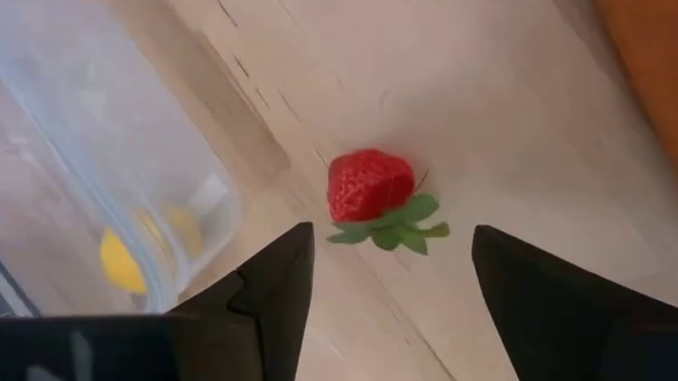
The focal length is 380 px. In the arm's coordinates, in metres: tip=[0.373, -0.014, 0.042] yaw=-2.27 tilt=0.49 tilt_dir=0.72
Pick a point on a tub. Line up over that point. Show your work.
Tub: pixel (91, 139)
Where the gripper would land: (416, 212)
Offset right in the picture ≈ -0.209 m
Offset up in the picture ≈ 0.006 m
Picture right, in the arm's axes = (cos(yaw), sin(yaw)) = (cos(-2.27), sin(-2.27)) = (-0.644, -0.765)
Picture up, in the arm's axes = (-sin(yaw), cos(yaw)) = (0.765, -0.644)
Move = offset right * picture right + offset up * picture up = -0.209 * (-0.644, -0.765) + 0.006 * (0.765, -0.644) = (0.139, 0.156) m
New position = tip + move = (0.373, -0.014) + (0.139, 0.156) = (0.512, 0.142) m
Length of the move = sqrt(0.139^2 + 0.156^2) = 0.209 m
Lined up already (within 0.02 m)? 0.209 >= 0.02, so no
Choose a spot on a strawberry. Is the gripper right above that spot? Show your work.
Strawberry: pixel (371, 188)
Where the gripper would land: (416, 212)
Offset right in the picture ≈ -0.013 m
Offset up in the picture ≈ 0.010 m
Picture right, in the arm's axes = (cos(yaw), sin(yaw)) = (cos(-2.27), sin(-2.27)) = (-0.644, -0.765)
Picture up, in the arm's axes = (-sin(yaw), cos(yaw)) = (0.765, -0.644)
Move = offset right * picture right + offset up * picture up = -0.013 * (-0.644, -0.765) + 0.010 * (0.765, -0.644) = (0.016, 0.004) m
New position = tip + move = (0.373, -0.014) + (0.016, 0.004) = (0.389, -0.010) m
Length of the move = sqrt(0.016^2 + 0.004^2) = 0.016 m
Lined up (within 0.02 m)? 0.016 < 0.02, so yes
